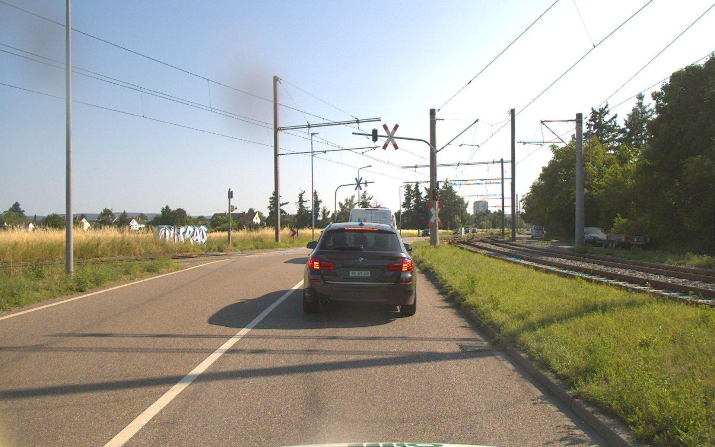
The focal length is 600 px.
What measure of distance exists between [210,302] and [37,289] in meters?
3.62

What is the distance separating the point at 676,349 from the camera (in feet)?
18.0

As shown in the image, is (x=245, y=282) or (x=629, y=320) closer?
(x=629, y=320)

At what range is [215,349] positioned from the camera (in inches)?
281

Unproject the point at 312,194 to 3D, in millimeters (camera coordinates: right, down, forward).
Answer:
(-4198, -2032, 49760)

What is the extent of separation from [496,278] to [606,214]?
41.8 m

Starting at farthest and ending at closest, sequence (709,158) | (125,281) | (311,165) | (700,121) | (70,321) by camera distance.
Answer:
(311,165) > (700,121) > (709,158) > (125,281) > (70,321)

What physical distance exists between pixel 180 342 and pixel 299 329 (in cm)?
167

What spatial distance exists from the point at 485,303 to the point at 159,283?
26.4 feet

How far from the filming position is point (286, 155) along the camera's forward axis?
3957 cm

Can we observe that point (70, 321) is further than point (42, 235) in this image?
No

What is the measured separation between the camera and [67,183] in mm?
13256

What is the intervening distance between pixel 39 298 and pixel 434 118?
25.7 metres

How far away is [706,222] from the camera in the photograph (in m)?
31.2

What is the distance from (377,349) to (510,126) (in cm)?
5513

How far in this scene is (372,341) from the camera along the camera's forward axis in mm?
7650

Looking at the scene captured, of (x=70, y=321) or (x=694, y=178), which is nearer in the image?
(x=70, y=321)

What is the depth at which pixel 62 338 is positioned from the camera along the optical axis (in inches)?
302

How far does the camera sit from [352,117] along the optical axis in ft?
124

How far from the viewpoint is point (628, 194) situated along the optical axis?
124 ft

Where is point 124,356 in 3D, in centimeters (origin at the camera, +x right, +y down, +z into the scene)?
(-267, 145, 671)

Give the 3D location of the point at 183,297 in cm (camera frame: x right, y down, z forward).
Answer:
(-349, 143, 1167)

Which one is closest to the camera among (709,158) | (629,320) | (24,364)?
(24,364)
